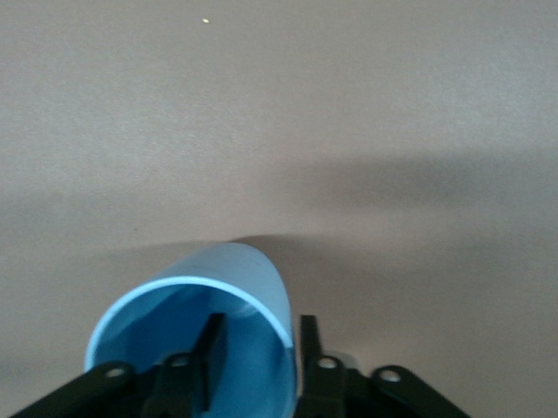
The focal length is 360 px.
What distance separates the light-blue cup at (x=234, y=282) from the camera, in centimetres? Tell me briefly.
Approximately 13.7cm.
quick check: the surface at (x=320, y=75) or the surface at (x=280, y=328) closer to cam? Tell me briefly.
The surface at (x=280, y=328).
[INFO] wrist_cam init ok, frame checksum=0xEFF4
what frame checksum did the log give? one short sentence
The frame checksum is 0xEFF4.
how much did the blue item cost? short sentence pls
I can't tell its price from the photo.
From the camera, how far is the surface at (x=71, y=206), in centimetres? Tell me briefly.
Approximately 22.8cm.
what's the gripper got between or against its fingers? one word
Cup
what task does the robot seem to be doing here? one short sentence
It seems to be grasping a light-blue cup by its rim.
